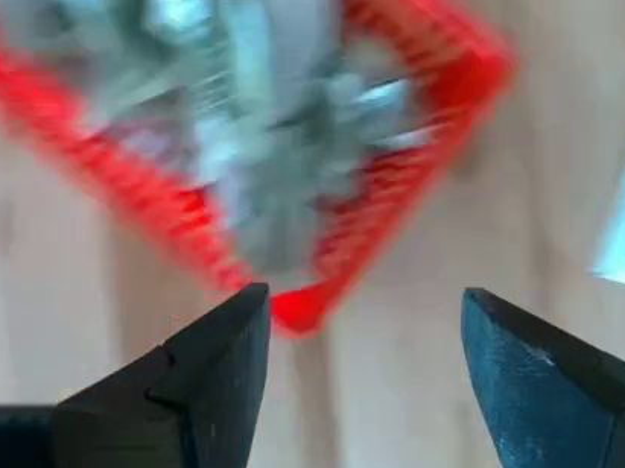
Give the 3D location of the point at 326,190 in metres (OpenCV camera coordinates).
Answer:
(0.005, -0.016, 0.176)

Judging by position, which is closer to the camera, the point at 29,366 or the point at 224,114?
the point at 224,114

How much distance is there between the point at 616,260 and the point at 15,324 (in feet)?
0.833

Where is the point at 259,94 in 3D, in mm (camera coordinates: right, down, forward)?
(-17, -46, 162)

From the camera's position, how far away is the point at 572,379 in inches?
2.66

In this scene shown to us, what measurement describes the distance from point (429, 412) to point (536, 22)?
175mm

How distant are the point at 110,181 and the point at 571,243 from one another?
0.608ft

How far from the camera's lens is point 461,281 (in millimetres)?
209

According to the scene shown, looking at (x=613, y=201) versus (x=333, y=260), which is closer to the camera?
(x=333, y=260)

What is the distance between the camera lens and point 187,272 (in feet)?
0.669

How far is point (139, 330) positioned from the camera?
0.203 meters

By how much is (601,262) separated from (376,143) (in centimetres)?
11.6

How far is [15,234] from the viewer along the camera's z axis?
20.0cm

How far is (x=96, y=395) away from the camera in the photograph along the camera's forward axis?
0.062m

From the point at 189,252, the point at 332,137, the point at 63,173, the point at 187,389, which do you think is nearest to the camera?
the point at 187,389

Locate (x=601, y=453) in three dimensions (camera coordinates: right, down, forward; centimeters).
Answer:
(3.7, 2.8, 6.2)

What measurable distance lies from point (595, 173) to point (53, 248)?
23.1cm

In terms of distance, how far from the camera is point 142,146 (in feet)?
0.571

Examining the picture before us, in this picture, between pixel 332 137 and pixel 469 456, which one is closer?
pixel 332 137

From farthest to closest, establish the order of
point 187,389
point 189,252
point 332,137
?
1. point 332,137
2. point 189,252
3. point 187,389

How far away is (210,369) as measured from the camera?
2.72 inches

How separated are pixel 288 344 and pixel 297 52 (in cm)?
11.4

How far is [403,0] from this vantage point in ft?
0.531
